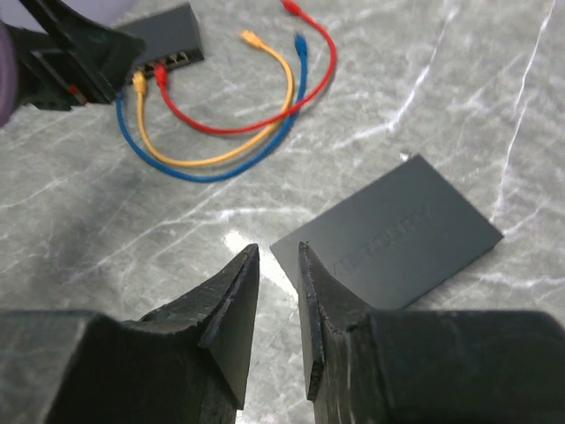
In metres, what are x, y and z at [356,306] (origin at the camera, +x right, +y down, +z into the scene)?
(0.016, 0.023, 0.083)

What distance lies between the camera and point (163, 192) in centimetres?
37.2

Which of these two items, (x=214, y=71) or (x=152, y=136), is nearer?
(x=152, y=136)

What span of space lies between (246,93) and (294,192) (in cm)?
15.5

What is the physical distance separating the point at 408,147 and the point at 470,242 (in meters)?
0.119

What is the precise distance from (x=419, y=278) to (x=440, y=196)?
2.91 inches

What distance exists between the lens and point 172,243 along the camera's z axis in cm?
34.1

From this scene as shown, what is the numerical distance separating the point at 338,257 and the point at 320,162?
116mm

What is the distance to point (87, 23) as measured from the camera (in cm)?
27.4

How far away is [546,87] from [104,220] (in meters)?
0.480

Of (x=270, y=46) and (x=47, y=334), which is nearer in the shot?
(x=47, y=334)

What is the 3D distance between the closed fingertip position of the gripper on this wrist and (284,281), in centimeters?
16.1

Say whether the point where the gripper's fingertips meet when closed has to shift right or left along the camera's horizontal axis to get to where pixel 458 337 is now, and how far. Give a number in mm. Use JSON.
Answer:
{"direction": "right", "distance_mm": 21}

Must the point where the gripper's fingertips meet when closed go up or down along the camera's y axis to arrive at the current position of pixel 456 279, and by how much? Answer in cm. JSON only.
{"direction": "down", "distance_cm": 3.8}

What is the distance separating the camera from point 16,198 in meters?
0.404

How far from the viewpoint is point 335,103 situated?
38.9 centimetres

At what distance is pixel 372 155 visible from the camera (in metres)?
0.350

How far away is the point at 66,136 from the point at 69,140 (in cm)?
1.0

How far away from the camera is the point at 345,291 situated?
0.308 ft

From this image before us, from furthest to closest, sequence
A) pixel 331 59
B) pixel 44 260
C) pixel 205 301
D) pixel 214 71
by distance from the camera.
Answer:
pixel 214 71 → pixel 331 59 → pixel 44 260 → pixel 205 301

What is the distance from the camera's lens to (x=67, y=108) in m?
0.297

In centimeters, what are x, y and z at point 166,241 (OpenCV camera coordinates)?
(-12.1, 3.1, 34.3)

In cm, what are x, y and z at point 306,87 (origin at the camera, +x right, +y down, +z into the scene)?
(2.1, -14.3, 40.7)

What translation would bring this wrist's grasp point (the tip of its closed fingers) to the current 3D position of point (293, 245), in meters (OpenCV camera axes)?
(0.009, 0.011, 0.143)

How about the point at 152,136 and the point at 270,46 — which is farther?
the point at 270,46

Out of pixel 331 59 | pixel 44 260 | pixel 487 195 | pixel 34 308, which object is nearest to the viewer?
pixel 487 195

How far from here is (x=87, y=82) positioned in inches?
11.07
